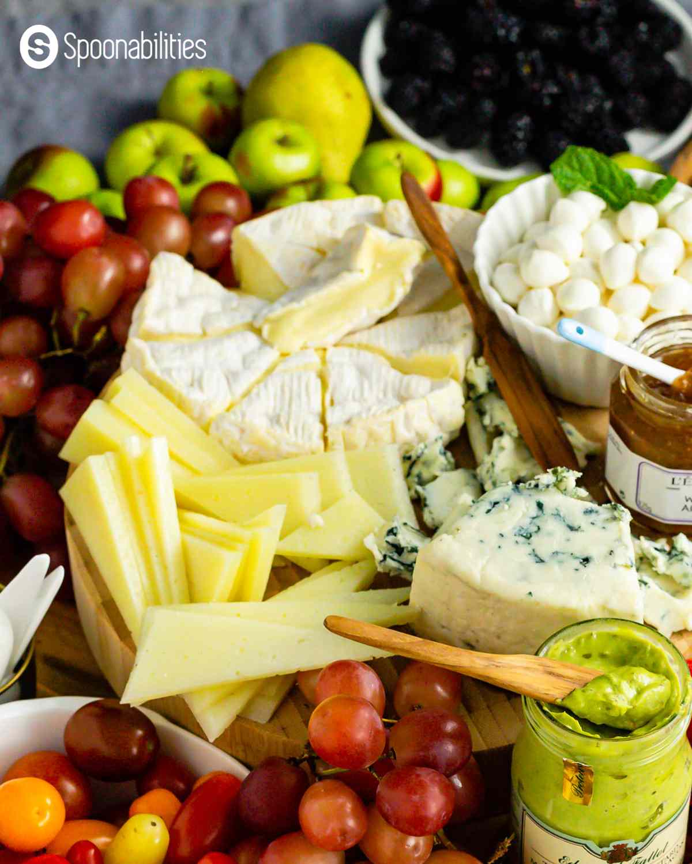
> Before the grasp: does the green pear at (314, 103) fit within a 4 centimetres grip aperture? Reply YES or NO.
NO
